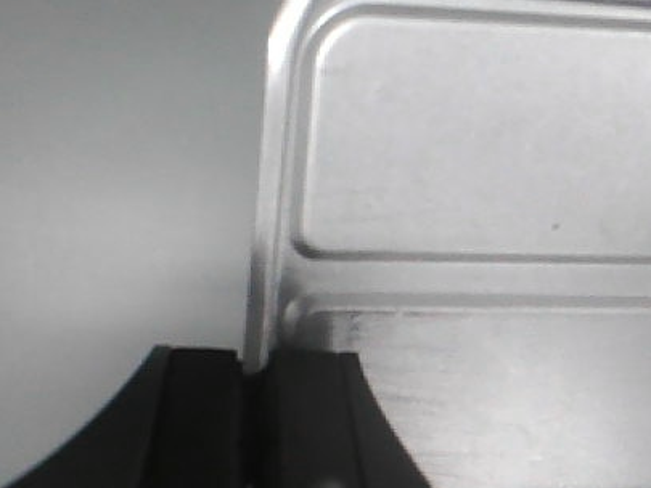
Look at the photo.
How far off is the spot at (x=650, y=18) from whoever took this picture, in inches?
~5.5 in

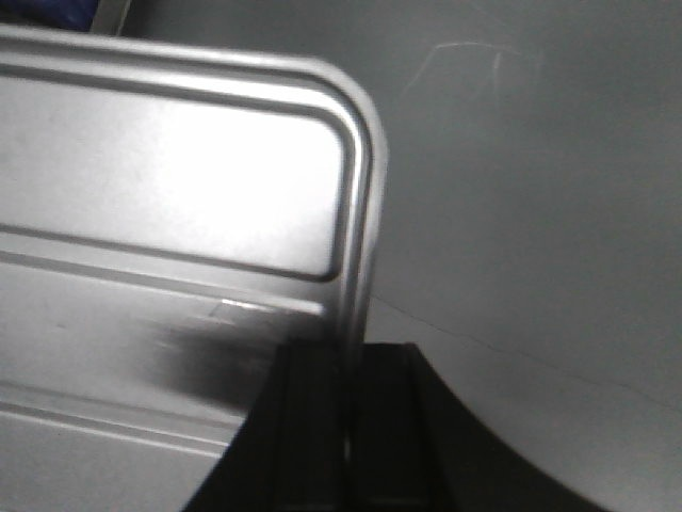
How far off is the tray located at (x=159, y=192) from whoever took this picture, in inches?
~4.7 in

